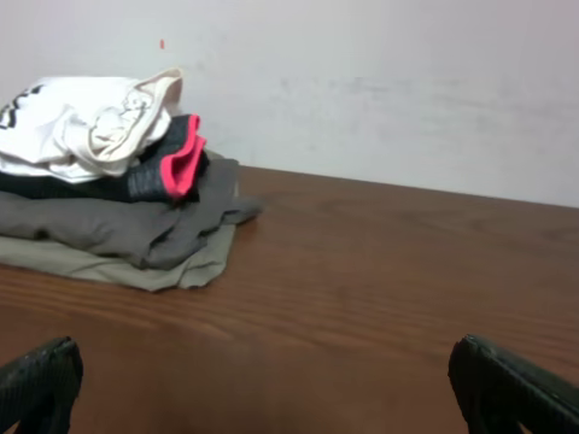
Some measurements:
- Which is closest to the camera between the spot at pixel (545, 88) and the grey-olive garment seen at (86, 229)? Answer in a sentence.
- Measured from the camera, the closer of the spot at pixel (545, 88) and the grey-olive garment seen at (86, 229) is the grey-olive garment seen at (86, 229).
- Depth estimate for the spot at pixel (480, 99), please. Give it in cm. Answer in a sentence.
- The spot at pixel (480, 99) appears at a camera distance of 57.2 cm.
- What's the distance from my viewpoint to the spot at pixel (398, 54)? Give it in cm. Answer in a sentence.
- The distance between the lens and the spot at pixel (398, 54) is 54.3 cm.
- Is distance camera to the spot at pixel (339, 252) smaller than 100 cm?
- Yes.
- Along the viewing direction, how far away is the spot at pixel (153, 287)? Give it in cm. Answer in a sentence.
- The spot at pixel (153, 287) sits 34.5 cm from the camera.
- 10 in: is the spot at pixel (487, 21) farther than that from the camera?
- Yes.
